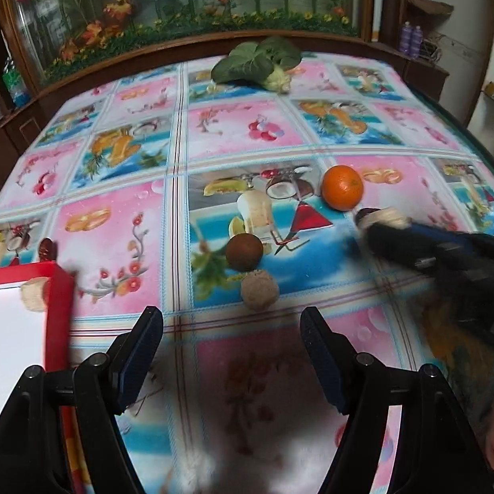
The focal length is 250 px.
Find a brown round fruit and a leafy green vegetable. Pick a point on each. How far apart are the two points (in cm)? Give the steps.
Brown round fruit: pixel (244, 252), depth ≈ 14.8 cm
Leafy green vegetable: pixel (254, 64), depth ≈ 29.2 cm
Gap in the image plane ≈ 27.3 cm
Depth gap = 29.2 - 14.8 = 14.4 cm
Total distance = √(gap in the image plane² + depth gap²) = √(27.3² + 14.4²) = 30.9 cm
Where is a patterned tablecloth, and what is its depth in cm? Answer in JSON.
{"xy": [115, 230], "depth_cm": 19.4}
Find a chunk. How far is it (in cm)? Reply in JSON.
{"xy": [390, 216], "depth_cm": 11.4}
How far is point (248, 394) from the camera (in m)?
0.120
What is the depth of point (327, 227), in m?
0.178
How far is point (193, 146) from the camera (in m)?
0.249
